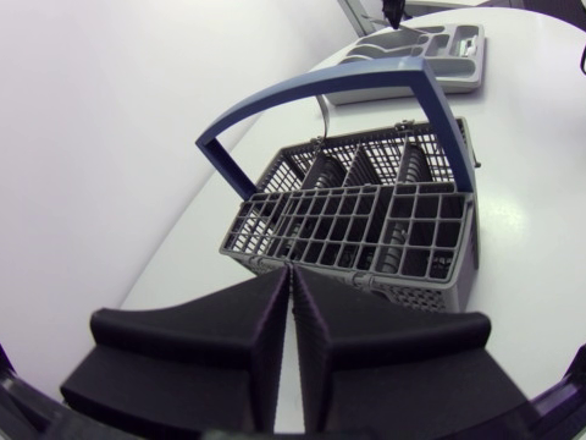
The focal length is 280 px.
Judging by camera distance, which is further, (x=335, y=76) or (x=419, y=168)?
(x=419, y=168)

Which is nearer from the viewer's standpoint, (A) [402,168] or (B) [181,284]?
(A) [402,168]

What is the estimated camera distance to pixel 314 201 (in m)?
0.23

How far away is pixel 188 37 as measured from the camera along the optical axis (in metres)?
0.64

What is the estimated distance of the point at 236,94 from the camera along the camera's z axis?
0.78 metres

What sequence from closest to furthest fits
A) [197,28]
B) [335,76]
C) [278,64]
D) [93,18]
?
[335,76]
[93,18]
[197,28]
[278,64]

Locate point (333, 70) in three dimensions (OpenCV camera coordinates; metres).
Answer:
(0.023, -0.082, 0.135)

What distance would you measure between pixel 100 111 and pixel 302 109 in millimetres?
524

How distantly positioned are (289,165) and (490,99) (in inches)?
13.29

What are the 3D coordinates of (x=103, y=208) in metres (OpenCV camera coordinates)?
(-0.468, -0.020, 0.568)

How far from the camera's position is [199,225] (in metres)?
0.60

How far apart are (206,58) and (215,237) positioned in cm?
54.6

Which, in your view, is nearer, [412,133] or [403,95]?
[412,133]

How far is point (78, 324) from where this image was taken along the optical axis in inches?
20.88

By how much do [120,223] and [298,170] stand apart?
52.3cm

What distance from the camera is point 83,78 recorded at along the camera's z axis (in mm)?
468

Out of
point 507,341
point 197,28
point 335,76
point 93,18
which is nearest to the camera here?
point 335,76

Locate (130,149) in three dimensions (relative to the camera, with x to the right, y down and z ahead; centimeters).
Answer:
(-41.2, -17.1, 59.6)

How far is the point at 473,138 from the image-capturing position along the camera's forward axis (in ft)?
1.02

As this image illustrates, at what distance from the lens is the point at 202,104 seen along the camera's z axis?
71.1 cm

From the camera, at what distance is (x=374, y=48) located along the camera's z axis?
58.6cm

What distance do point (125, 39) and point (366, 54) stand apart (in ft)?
2.13

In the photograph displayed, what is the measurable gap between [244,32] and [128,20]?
1.290 feet
